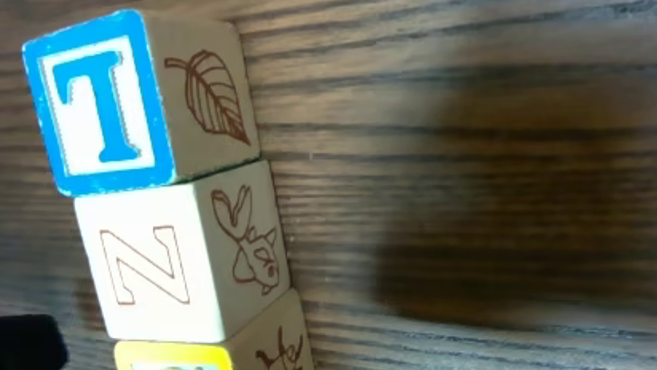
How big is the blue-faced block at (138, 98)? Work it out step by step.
Actual size ≈ 4.1 cm
Opposite edges: (41, 123), (245, 72)
Size in the image = √((245 - 41)² + (123 - 72)²) = 210 px
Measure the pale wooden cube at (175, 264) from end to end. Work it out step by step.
Actual size ≈ 4.0 cm
Opposite edges: (95, 281), (282, 242)
Size in the image = √((282 - 95)² + (281 - 242)²) = 191 px
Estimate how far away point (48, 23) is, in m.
0.130
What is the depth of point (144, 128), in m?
0.090
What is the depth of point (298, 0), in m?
0.104
